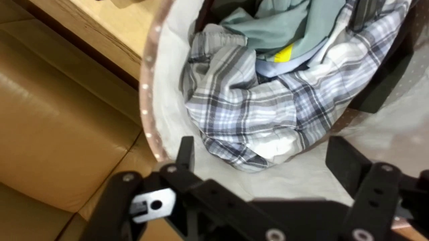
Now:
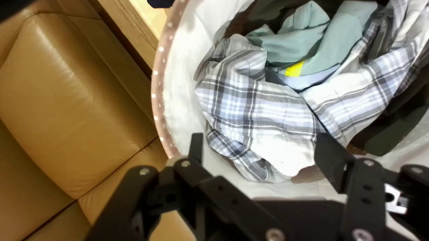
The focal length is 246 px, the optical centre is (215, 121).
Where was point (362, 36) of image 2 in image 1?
[346, 3]
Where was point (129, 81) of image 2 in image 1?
[91, 81]
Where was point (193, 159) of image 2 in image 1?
on the gripper
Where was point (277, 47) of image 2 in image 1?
[259, 33]
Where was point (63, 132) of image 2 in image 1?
[39, 155]
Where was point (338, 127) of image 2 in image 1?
[333, 100]
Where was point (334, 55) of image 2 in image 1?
[322, 30]
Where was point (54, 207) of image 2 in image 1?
[56, 227]
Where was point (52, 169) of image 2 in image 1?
[40, 193]
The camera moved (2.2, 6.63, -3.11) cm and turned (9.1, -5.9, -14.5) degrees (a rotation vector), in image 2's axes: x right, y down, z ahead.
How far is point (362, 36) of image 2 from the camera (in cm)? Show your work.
Same point in image 1: (346, 3)
Lens distortion: small
Without the rotation = (346, 3) rotated by (-9.1, 5.9, 14.5) degrees = (394, 81)
Parallax in y = 81 − 36 = 45 px
Pixels from centre = 81 − 121 = -40 px
Depth = (focal length × move down − pixels from centre × move ahead) / parallax = (246 × 6.63 − (-40) × (-3.11)) / 45 = (1630.98 − 124.4) / 45 = 1506.58 / 45 = 33.5 cm
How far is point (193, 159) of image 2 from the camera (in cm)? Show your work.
Same point in image 1: it moves with the camera, so can't triangulate
Depth ≈ 12.5 cm
